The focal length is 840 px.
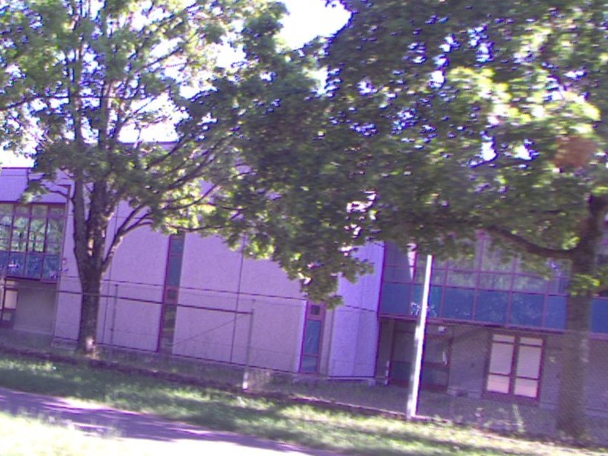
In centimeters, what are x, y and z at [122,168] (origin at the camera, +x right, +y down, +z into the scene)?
(-363, -117, 1666)

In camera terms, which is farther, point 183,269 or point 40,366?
point 183,269

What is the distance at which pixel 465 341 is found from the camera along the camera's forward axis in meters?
34.0

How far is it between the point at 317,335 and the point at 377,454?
64.5 feet

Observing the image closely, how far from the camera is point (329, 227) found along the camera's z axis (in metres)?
11.8

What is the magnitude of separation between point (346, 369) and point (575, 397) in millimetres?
15774

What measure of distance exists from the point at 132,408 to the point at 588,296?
8.37 meters

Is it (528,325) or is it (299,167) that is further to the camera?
(528,325)

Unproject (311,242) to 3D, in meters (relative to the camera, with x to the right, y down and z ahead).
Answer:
(0.07, 0.21, 11.97)

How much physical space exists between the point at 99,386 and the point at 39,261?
2905cm

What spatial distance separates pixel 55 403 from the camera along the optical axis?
1022cm

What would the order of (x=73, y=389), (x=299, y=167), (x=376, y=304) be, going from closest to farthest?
1. (x=73, y=389)
2. (x=299, y=167)
3. (x=376, y=304)

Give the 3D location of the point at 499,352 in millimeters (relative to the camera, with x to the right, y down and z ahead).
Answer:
(7234, 4608, 33561)

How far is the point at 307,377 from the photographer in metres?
28.6

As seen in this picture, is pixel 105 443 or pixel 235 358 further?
pixel 235 358

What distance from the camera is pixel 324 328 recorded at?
96.0ft

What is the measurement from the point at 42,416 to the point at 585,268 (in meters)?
10.4

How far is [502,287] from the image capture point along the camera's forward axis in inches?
1359

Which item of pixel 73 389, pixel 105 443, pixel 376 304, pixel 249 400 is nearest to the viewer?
pixel 105 443

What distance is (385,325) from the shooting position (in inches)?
1387

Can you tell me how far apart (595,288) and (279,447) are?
6.72 m

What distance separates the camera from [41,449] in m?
6.71

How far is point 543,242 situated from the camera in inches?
677
